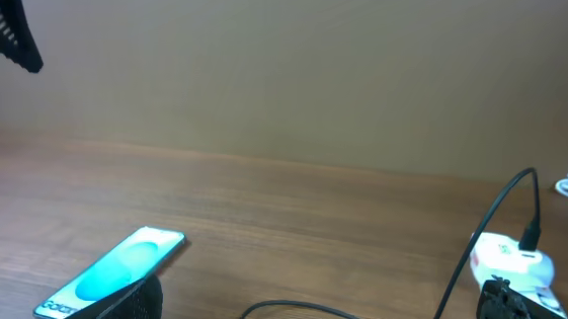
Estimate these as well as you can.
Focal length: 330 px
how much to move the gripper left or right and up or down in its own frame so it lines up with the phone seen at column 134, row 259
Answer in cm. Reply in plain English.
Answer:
The alignment correction needed for the phone seen at column 134, row 259 in the end effector's frame is 21.2 cm left and 16.9 cm down.
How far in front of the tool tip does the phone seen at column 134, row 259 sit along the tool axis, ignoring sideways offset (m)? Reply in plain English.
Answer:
The fingertips would draw level with the phone seen at column 134, row 259 after a forward move of 0.221 m.
